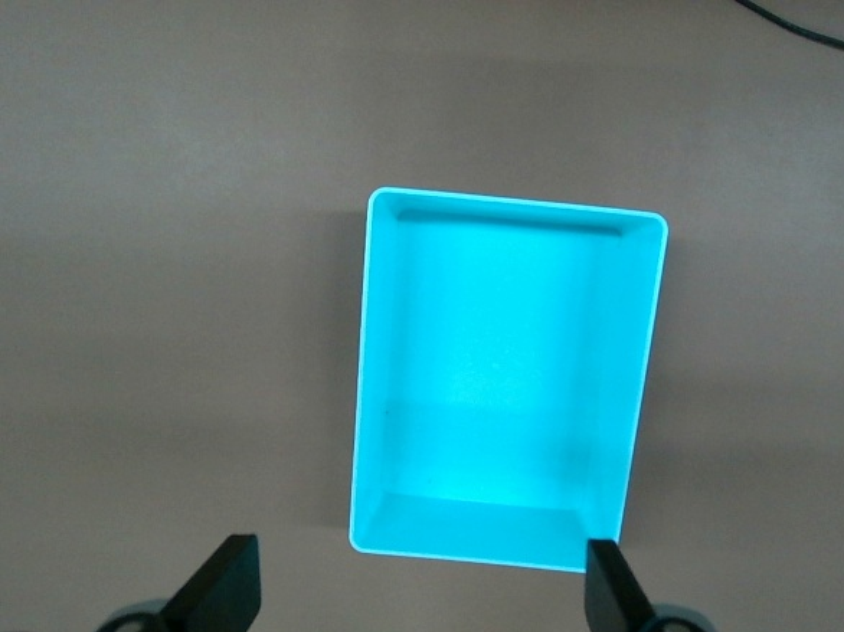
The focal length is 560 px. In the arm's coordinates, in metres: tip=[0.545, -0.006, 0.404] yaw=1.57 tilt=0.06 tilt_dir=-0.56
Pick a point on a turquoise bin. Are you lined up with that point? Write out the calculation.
Turquoise bin: at (510, 308)
Spot straight below the gripper: (461, 342)
Offset right in the image ≈ 0.049 m
Offset up in the image ≈ 0.033 m
Image right, in the arm's axes = (cos(yaw), sin(yaw)) = (cos(1.57), sin(1.57)) = (0.001, 1.000)
Image up, in the arm's axes = (-sin(yaw), cos(yaw)) = (-1.000, 0.001)
Move = offset right · image right + offset up · image up = 0.049 · (0.001, 1.000) + 0.033 · (-1.000, 0.001) = (-0.033, 0.049) m
Target = tip + move = (0.545, -0.006) + (-0.033, 0.049) = (0.512, 0.043) m
Length of the move = √((-0.033)² + 0.049²) = 0.059 m
Lined up (within 0.02 m)? 0.059 ≥ 0.02, so no
